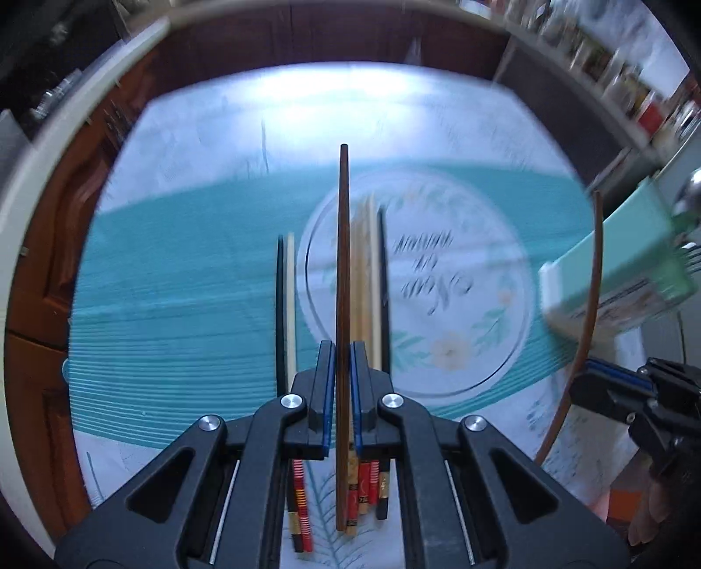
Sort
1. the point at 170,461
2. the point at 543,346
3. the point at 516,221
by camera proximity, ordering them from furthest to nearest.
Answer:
1. the point at 516,221
2. the point at 543,346
3. the point at 170,461

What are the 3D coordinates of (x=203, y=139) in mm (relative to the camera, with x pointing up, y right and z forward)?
(152, -159, 242)

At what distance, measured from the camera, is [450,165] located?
24.0cm

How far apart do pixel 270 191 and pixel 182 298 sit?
0.11 metres

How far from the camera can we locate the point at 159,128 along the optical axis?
25.7 cm

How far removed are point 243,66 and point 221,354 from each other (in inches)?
32.03

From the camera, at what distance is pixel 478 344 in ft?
0.56

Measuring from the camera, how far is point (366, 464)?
112mm

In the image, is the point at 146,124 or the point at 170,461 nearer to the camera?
the point at 170,461

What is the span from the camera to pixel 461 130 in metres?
0.27

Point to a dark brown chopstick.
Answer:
(343, 272)

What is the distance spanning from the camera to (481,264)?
0.20m

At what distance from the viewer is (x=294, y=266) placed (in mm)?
186

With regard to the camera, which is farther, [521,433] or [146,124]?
[146,124]

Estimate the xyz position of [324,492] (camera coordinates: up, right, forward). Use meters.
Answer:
(-0.135, -0.012, 0.126)

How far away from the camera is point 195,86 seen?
0.57m

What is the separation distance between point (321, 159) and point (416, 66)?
29.92 inches

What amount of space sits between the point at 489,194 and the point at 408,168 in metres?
0.09
